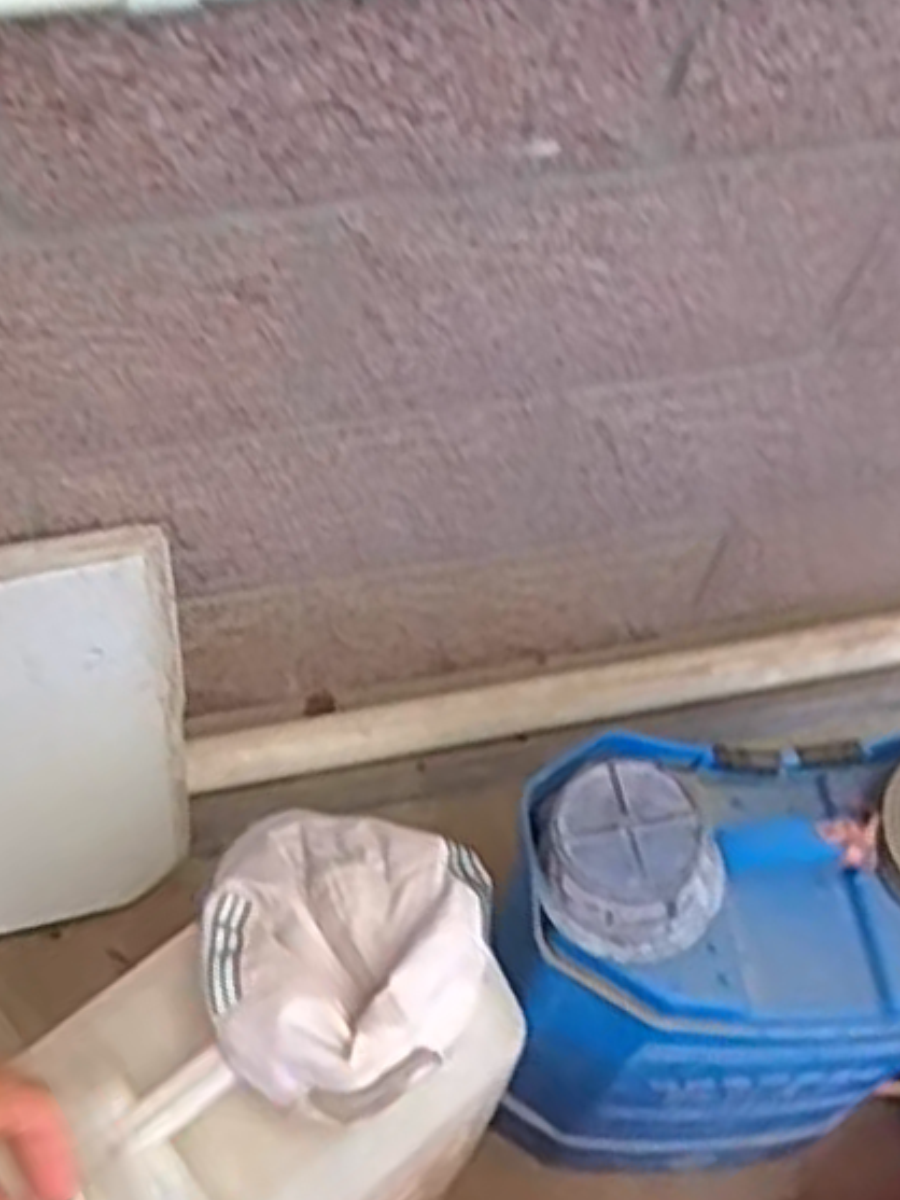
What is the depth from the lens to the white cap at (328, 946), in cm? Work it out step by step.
Edges: (345, 815), (345, 1120)
True size across the view: about 19.2 cm
Size in pixels = 1120 - 815 = 305 px
Focal length: about 1360 px
Depth = focal length * true size / size in pixels = 1360 * 19.2 / 305 = 85.6 cm
